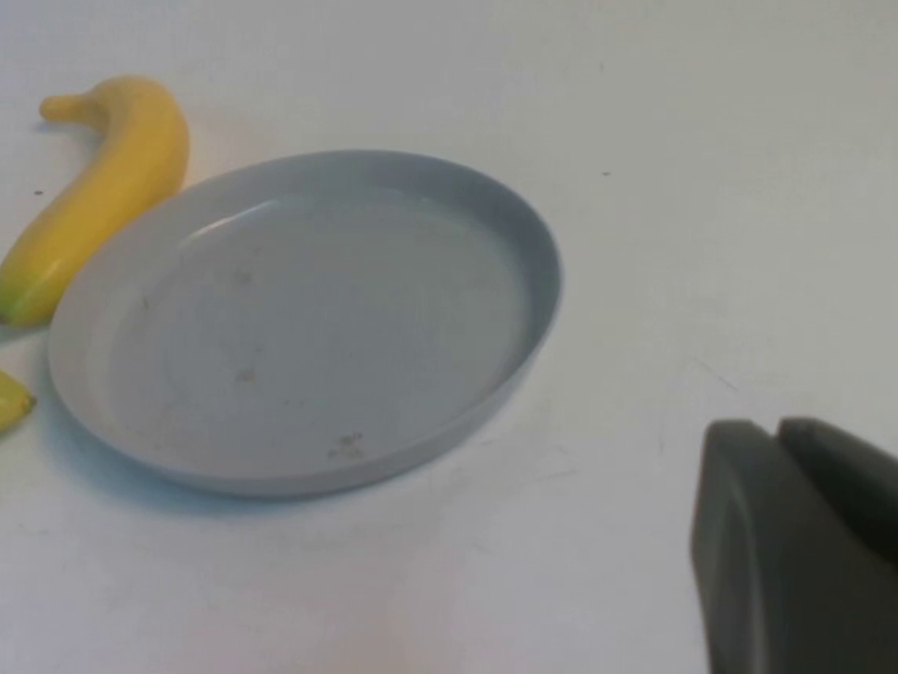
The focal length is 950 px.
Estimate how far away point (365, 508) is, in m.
0.294
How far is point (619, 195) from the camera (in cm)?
41.0
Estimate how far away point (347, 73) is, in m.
0.531
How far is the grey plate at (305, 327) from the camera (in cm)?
34.7
